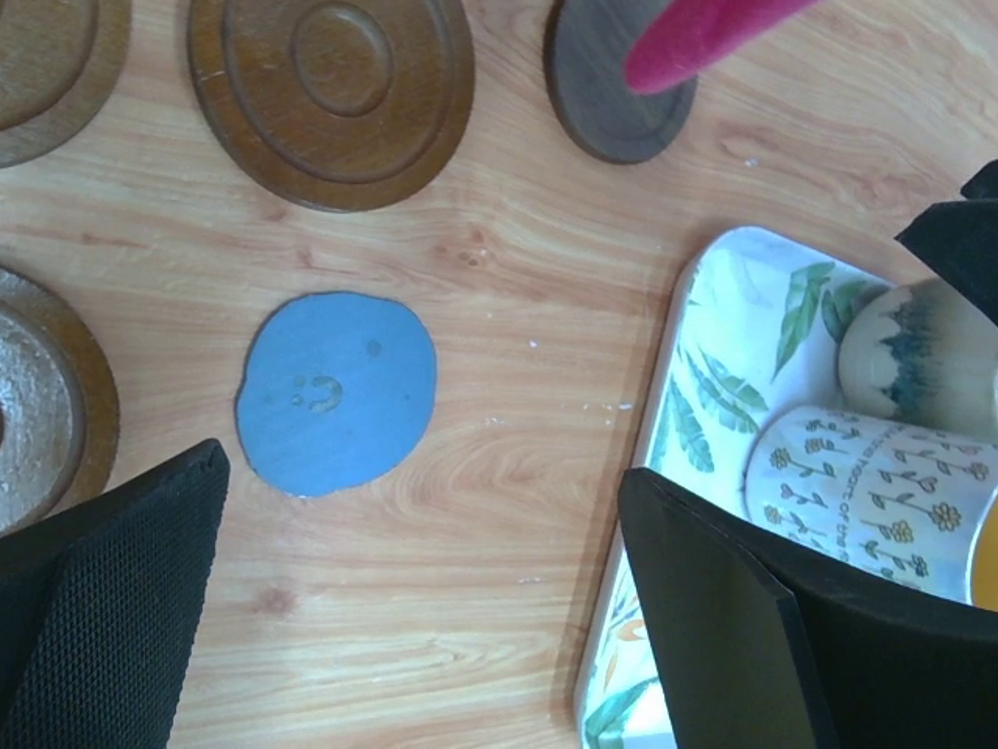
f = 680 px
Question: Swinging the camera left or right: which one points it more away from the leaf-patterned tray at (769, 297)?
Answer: left

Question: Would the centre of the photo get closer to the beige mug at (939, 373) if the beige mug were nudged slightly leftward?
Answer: yes

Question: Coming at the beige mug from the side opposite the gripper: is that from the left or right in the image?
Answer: right

